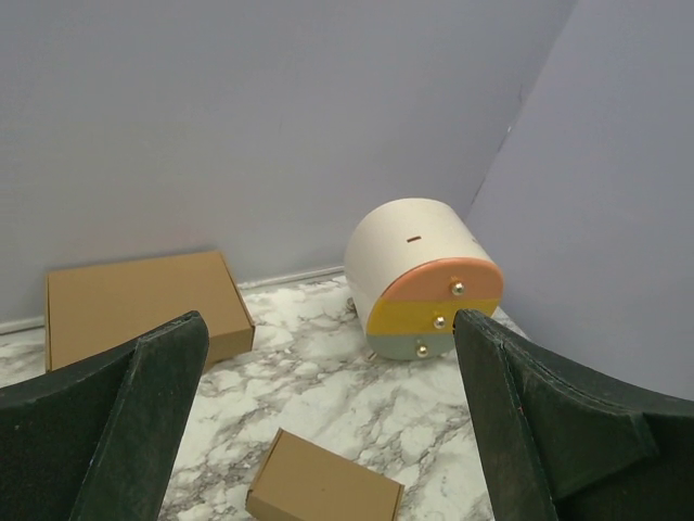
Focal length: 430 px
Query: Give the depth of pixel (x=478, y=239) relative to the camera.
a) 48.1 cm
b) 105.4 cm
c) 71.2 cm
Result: b) 105.4 cm
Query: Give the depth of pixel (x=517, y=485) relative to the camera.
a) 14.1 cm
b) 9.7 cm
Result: b) 9.7 cm
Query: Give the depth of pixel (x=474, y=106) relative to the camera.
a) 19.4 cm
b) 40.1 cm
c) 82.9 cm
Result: c) 82.9 cm
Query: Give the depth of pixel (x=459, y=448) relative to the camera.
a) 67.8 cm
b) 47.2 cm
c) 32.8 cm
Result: a) 67.8 cm
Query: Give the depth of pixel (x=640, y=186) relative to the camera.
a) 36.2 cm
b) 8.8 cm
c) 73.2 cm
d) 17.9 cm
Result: c) 73.2 cm
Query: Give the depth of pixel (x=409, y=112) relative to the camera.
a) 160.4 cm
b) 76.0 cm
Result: b) 76.0 cm
